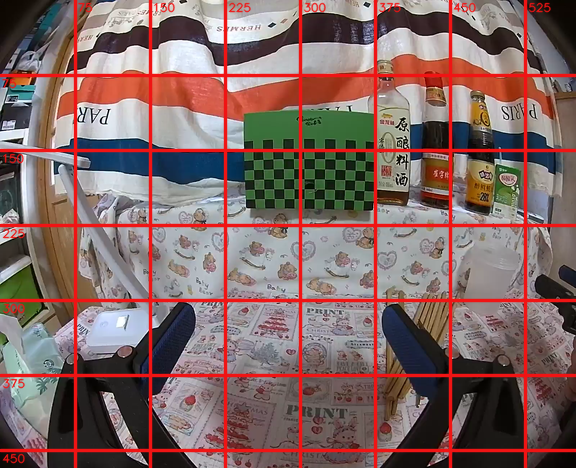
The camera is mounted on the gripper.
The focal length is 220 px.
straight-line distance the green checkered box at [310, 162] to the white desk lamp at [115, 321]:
34.3 centimetres
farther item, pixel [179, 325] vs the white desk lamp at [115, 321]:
The white desk lamp at [115, 321]
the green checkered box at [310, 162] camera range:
26.5 centimetres
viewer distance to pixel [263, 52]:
26.8 centimetres
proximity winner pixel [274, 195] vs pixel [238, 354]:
Pixel [238, 354]
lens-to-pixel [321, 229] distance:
31.3 centimetres
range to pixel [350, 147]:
25.3 centimetres
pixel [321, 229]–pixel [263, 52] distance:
31.2 centimetres
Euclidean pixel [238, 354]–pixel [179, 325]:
16.3 centimetres
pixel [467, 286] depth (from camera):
27.8 centimetres
